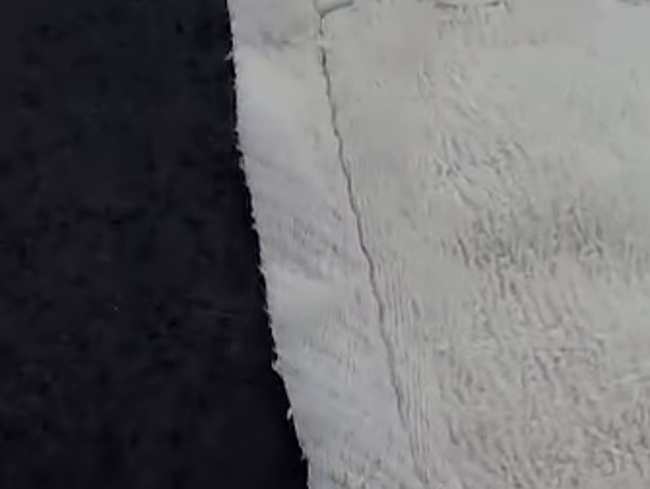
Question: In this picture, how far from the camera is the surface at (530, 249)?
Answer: That's 14.0 centimeters.

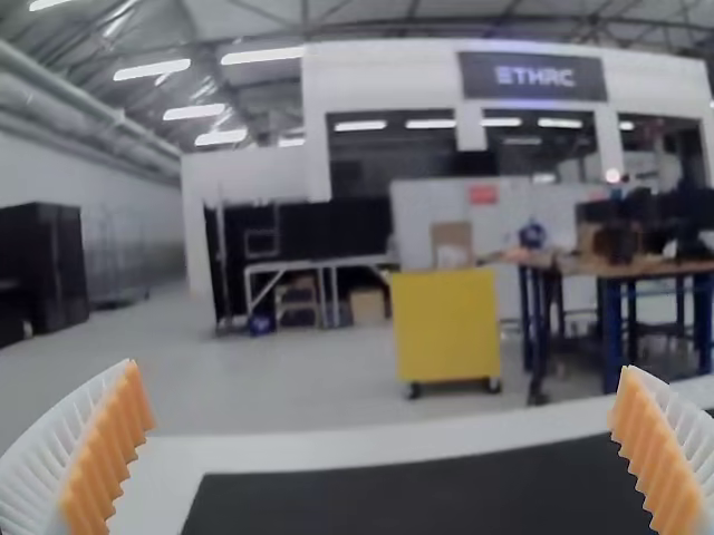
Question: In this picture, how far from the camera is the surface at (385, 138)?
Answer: That's 762.4 centimeters.

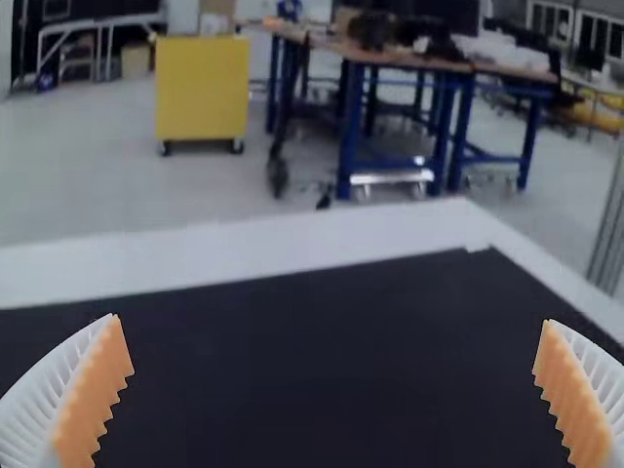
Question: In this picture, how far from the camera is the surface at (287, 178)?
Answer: That's 356.7 centimeters.

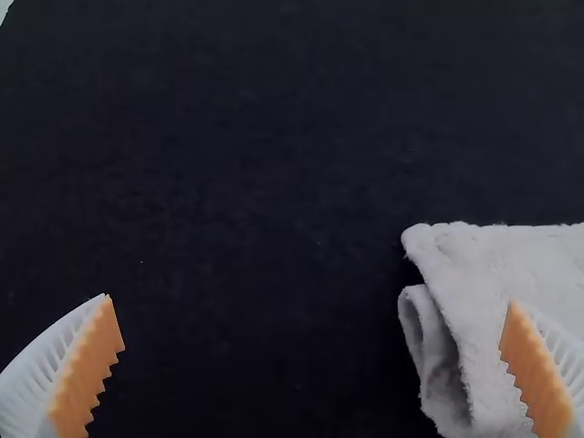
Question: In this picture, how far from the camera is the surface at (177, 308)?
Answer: That's 18.6 centimeters.

